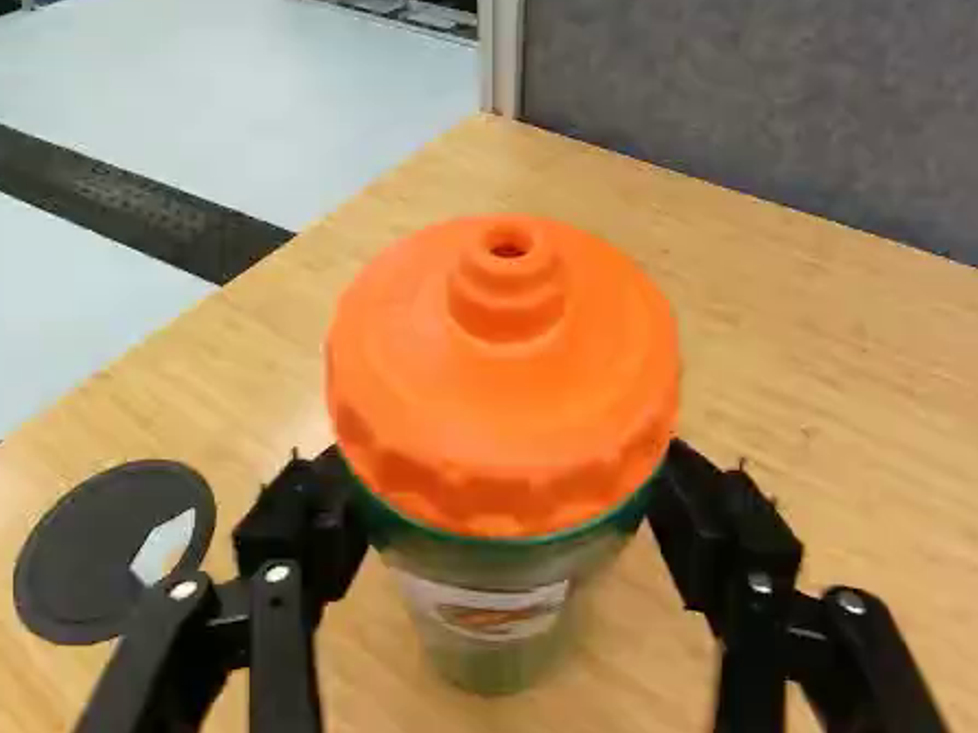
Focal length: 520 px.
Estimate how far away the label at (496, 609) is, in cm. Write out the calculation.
Real span ~ 4.1 cm
Edges: (412, 605), (557, 613)
Span in the image = sqrt((557 - 412)**2 + (613 - 605)**2) = 145 px
Depth = focal length * real span / span in the image = 520 * 4.1 / 145 = 14.7 cm
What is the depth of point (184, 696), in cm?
10.7
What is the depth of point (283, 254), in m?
0.413
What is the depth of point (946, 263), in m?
0.429
